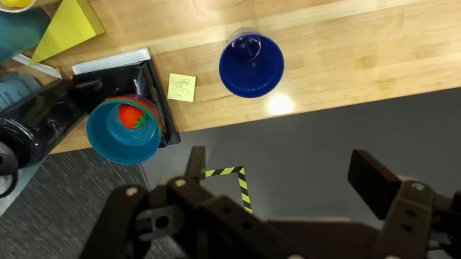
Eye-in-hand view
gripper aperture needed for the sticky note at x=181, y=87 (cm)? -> approximately 5.2 centimetres
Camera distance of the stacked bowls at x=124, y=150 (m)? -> approximately 0.480 metres
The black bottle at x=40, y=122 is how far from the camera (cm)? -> approximately 40.5 centimetres
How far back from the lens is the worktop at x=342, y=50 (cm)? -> approximately 49.6 centimetres
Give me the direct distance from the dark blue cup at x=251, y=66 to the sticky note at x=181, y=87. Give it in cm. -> approximately 14.5 centimetres
